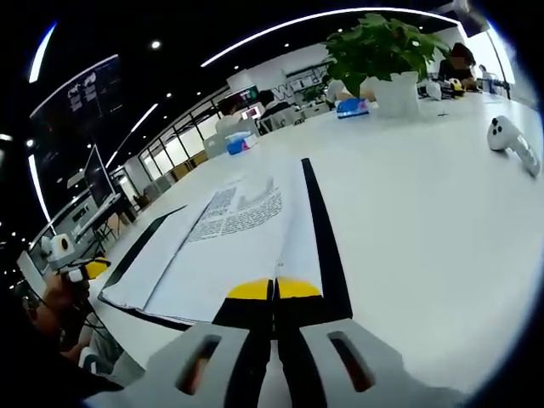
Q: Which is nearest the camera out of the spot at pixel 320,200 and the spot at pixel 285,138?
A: the spot at pixel 320,200
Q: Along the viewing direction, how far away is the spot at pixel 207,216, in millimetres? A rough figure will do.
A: around 300 mm
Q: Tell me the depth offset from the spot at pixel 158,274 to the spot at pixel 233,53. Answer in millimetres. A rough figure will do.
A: around 3020 mm
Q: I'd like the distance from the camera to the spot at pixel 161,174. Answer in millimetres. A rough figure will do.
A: around 5133 mm
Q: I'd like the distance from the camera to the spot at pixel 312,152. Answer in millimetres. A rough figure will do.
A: around 371 mm
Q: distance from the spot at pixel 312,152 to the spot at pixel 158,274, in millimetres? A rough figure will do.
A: around 364 mm
